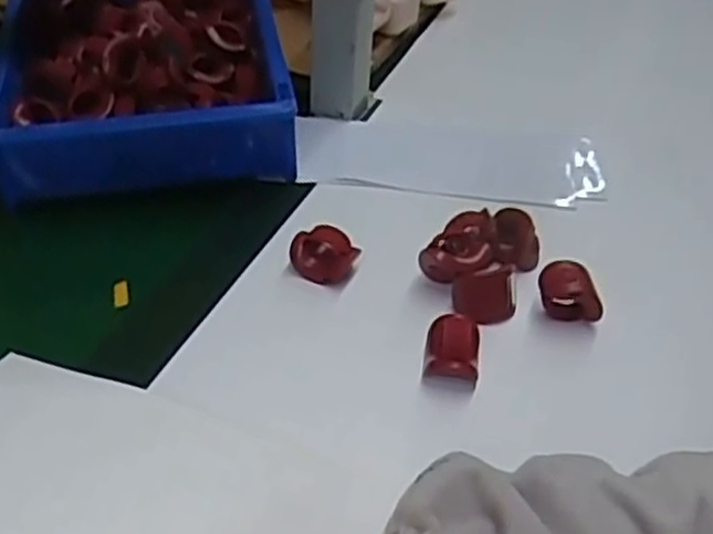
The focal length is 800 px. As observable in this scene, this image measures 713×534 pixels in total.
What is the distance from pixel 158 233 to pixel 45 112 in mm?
115

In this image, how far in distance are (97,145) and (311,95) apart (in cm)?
20.0

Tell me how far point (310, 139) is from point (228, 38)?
0.334 feet

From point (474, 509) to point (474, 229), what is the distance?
25.1 cm

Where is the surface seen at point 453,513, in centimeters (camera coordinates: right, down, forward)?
(3.6, 9.1, 28.6)

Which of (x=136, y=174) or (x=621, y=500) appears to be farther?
(x=136, y=174)

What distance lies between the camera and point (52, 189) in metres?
0.57

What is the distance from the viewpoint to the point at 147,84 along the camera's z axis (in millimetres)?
597

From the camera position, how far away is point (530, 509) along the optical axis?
0.919 ft

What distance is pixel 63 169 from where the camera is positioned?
1.812 ft

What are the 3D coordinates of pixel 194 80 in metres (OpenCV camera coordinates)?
(-0.120, -0.136, 0.603)

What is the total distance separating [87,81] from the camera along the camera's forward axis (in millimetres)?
597

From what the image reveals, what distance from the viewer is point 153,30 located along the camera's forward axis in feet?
2.15

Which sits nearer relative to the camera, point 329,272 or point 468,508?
point 468,508

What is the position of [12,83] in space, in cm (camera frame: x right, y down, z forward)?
(-25.0, -13.2, 59.2)

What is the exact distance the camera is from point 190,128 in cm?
53.9

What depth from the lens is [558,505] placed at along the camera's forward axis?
28.8 cm

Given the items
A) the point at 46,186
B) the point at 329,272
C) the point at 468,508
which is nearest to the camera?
the point at 468,508

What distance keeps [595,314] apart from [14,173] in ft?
1.28

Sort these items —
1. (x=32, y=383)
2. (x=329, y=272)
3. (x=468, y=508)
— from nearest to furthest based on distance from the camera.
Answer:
(x=468, y=508), (x=32, y=383), (x=329, y=272)

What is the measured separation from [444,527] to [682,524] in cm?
8.8

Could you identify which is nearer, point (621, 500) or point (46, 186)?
point (621, 500)

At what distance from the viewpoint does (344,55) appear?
63.8cm
